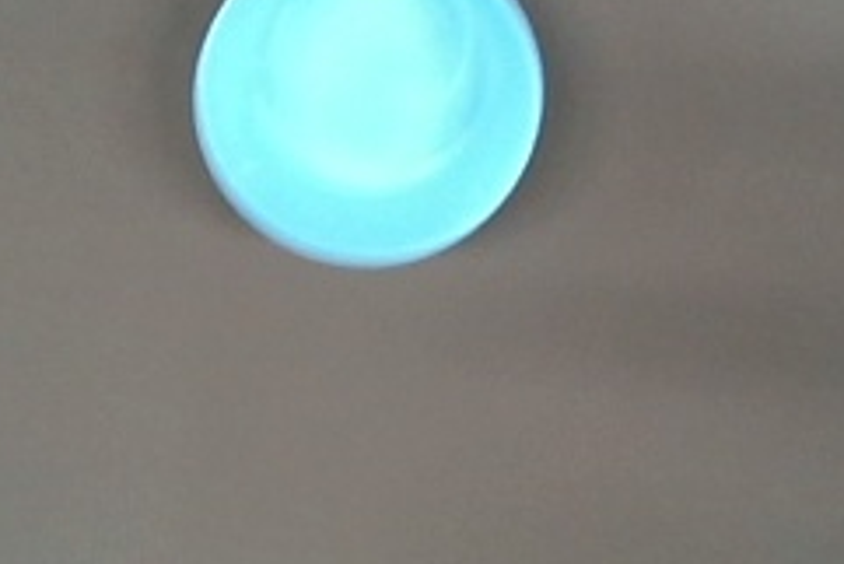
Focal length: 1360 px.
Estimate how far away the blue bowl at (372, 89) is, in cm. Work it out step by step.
Real size ≈ 12.2 cm
Edge pixels: (194, 94), (541, 94)
Apparent size = 541 − 194 = 347 px
Distance = focal length × real size ÷ apparent size = 1360 × 12.2 ÷ 347 = 47.8 cm
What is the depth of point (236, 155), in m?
0.493
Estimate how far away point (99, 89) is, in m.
0.514
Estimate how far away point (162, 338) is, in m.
0.546
